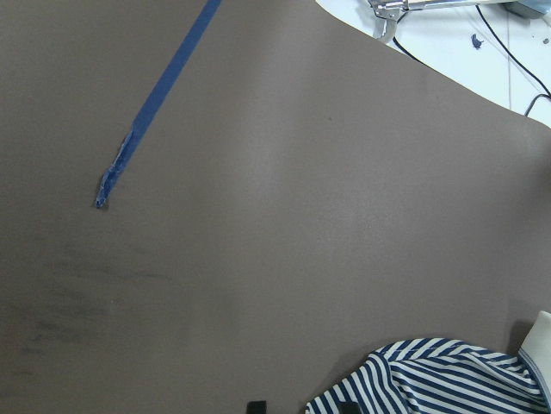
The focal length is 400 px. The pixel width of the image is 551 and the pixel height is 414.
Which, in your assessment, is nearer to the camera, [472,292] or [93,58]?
[93,58]

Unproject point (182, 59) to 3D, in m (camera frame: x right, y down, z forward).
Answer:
(-0.068, -0.109, 0.292)

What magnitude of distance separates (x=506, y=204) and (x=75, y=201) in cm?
33.5

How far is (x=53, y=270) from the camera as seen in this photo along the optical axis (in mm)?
210

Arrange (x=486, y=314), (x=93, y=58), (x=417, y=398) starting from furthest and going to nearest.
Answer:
(x=486, y=314)
(x=93, y=58)
(x=417, y=398)

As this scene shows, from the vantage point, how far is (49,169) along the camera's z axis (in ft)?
0.75

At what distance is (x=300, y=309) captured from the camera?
9.72 inches

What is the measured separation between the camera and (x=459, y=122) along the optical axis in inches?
14.53

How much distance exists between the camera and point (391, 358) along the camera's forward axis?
0.814 feet

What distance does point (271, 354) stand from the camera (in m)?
0.23

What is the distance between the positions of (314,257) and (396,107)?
167mm

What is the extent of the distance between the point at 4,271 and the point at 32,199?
1.61 inches

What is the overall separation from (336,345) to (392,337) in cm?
4.1

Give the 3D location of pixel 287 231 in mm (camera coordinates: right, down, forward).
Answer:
(8, 15, 265)

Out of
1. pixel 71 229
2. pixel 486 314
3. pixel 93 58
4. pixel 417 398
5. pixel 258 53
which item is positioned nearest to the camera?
pixel 71 229

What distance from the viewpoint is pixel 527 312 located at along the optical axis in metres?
0.31

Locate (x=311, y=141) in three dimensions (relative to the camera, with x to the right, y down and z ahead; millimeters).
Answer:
(27, -52, 302)

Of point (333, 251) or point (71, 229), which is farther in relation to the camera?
point (333, 251)

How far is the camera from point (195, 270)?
0.23 m

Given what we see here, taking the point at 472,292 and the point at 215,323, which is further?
the point at 472,292

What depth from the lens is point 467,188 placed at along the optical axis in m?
0.34

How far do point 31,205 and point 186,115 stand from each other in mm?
111

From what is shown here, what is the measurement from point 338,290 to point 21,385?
0.18 m
